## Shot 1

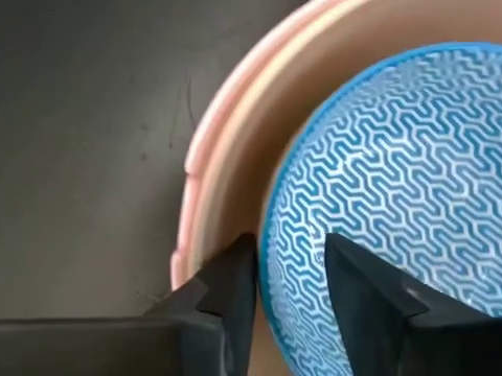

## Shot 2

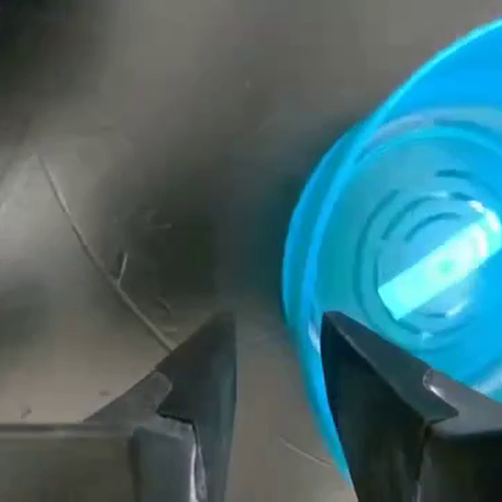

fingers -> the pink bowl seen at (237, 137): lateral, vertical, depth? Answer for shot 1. Left 0.016 m; up 0.037 m; back 0.003 m
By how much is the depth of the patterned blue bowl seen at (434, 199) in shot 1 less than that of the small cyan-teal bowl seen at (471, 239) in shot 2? 0.037 m
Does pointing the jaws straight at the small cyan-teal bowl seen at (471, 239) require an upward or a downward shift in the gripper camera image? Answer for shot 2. Up
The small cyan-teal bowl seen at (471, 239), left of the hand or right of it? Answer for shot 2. Right
